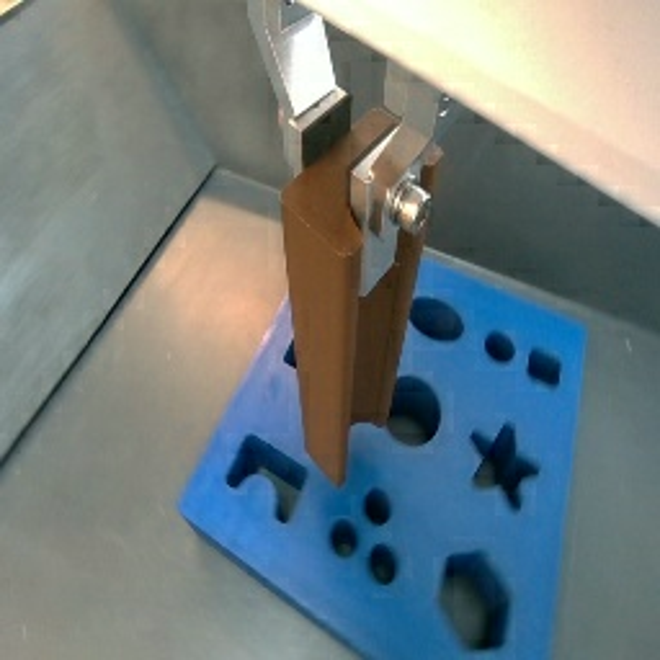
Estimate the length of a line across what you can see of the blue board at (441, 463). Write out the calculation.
Real size ≈ 24.2 cm
Endpoints: (214, 437), (568, 478)
Size in pixels = √((568 - 214)² + (478 - 437)²) = 356 px
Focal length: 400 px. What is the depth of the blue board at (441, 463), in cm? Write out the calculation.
Distance from the camera = focal length · real size / size in pixels = 400 · 24.2 / 356 = 27.2 cm
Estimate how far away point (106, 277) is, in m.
0.41
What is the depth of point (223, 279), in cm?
42.0
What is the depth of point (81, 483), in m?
0.33
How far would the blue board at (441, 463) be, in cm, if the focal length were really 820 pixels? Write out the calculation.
Distance from the camera = focal length · real size / size in pixels = 820 · 24.2 / 356 = 55.7 cm
